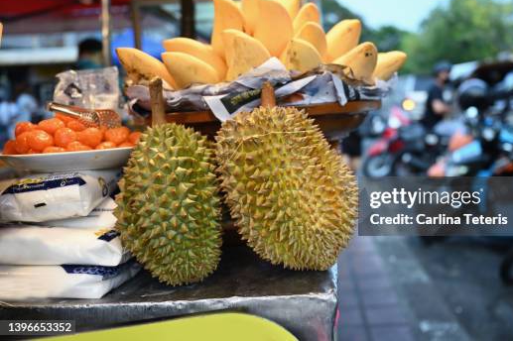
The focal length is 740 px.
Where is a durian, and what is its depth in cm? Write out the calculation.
Location: (171, 205)
Edges: (165, 124), (177, 284)
Apparent size = √((177 − 165)² + (284 − 124)²) = 160 px
True size ≈ 25.2 cm
Depth = focal length × true size ÷ apparent size = 740 × 25.2 ÷ 160 = 116.5 cm
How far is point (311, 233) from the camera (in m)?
1.152
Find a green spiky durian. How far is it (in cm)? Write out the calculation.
Location: (286, 186)
Edges: (244, 113), (329, 266)
Apparent size = √((329 − 244)² + (266 − 113)²) = 175 px
True size ≈ 27.8 cm
Depth = focal length × true size ÷ apparent size = 740 × 27.8 ÷ 175 = 117.6 cm
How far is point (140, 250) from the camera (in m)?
1.171
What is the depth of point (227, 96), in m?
1.299
